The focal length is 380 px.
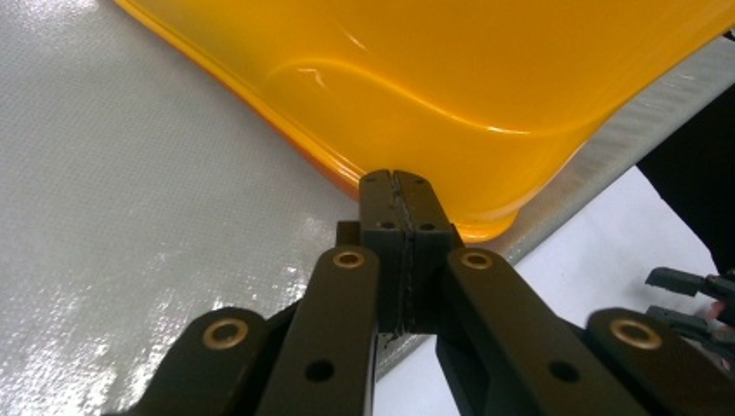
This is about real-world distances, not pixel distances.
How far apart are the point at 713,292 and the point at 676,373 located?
0.414 m

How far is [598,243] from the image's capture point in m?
0.397

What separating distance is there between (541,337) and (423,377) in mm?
260

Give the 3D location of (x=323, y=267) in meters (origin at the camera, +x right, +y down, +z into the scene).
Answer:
(-0.009, 0.012, 0.075)

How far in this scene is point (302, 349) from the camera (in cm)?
5.5

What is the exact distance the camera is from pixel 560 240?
0.382m

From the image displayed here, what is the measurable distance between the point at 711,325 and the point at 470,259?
1.305 feet

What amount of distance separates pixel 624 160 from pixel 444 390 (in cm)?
21.5

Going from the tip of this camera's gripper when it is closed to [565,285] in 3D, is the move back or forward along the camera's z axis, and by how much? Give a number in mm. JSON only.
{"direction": "forward", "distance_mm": 256}

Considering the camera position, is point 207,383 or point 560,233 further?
point 560,233

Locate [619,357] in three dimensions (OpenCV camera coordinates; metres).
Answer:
(0.037, 0.022, 0.055)

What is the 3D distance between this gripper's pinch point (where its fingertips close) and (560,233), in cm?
34.0

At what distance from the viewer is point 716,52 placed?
0.228 meters

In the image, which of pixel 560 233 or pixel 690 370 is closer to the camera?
pixel 690 370

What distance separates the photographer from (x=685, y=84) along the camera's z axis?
7.99 inches

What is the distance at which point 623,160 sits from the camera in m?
0.162

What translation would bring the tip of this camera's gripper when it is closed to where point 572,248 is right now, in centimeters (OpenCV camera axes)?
(20.5, 4.6, 27.6)

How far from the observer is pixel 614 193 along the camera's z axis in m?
0.434

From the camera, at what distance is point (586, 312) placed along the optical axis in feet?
1.182

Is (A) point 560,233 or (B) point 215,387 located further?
(A) point 560,233

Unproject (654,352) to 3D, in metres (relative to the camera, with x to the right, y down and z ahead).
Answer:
(0.043, 0.022, 0.056)

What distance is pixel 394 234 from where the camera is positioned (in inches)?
3.38

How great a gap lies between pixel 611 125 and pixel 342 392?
0.594 ft

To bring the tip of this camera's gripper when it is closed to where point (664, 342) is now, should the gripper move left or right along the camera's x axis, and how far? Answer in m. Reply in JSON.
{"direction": "right", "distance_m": 0.041}
